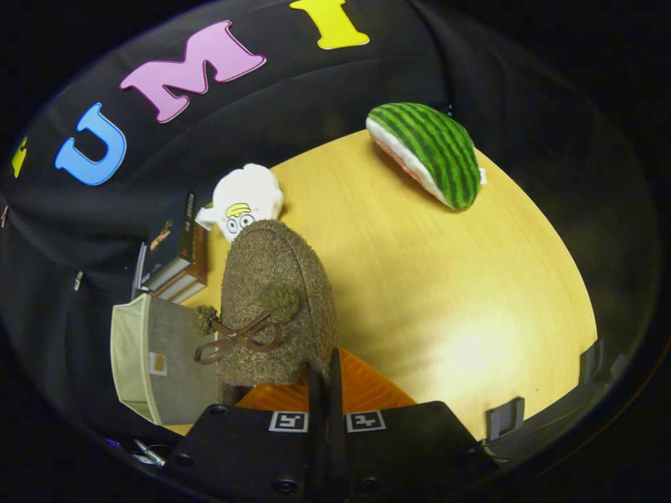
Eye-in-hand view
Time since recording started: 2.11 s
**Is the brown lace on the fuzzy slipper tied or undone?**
The brown lace is tied in a bow.

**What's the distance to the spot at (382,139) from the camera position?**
0.332 meters

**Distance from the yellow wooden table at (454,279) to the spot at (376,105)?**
0.687 meters

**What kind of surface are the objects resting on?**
A light wooden table

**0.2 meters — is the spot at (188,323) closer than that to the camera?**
No

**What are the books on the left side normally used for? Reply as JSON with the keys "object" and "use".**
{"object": "books", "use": "reading"}

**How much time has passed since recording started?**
2.11 s

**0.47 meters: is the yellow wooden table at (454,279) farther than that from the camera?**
No

